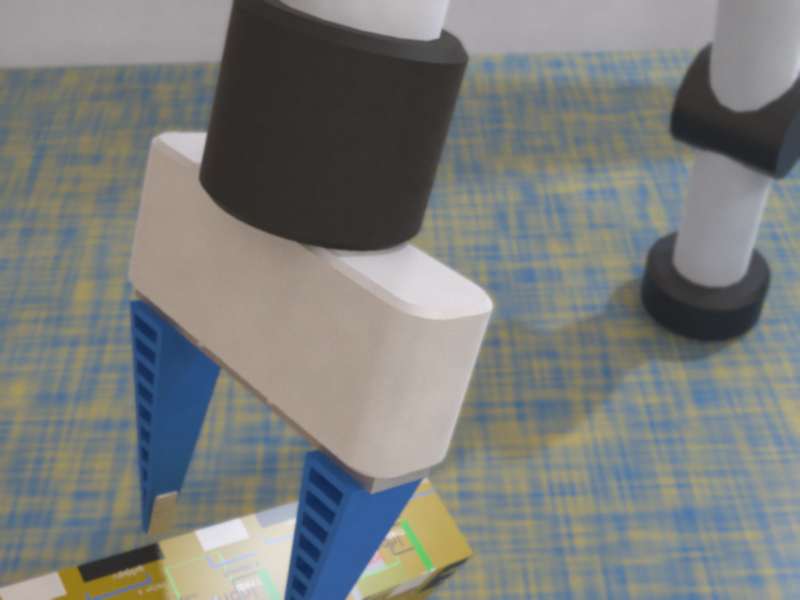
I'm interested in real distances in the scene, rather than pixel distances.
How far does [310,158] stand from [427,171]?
0.111 ft

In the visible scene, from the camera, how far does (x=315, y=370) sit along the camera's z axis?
28.0 cm

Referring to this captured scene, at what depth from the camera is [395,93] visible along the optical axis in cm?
26.1

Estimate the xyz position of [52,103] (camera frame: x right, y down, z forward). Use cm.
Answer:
(-27.8, -15.7, 87.4)

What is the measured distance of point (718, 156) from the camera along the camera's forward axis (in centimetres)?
59.9

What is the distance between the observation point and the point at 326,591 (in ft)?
1.006

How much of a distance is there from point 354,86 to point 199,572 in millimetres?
154

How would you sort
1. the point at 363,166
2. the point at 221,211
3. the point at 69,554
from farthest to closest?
the point at 69,554 > the point at 221,211 > the point at 363,166

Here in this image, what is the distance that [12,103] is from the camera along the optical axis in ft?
2.868

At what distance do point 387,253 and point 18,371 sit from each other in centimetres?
44.3

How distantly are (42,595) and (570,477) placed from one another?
1.184ft

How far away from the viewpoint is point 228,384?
2.136ft

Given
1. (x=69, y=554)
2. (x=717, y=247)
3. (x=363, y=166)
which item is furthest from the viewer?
(x=717, y=247)

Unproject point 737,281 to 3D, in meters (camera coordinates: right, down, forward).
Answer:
(0.204, -0.011, 0.660)

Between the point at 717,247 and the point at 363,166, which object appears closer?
the point at 363,166

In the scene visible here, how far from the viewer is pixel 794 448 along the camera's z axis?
0.612 meters

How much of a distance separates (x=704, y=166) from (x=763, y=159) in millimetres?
41

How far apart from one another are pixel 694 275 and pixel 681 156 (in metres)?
0.184

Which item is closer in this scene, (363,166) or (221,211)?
(363,166)

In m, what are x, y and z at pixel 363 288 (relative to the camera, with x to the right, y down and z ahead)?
(-0.009, -0.003, 0.265)

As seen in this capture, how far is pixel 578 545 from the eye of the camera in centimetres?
56.7

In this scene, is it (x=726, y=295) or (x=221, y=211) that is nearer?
(x=221, y=211)

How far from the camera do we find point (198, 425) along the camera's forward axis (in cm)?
36.4
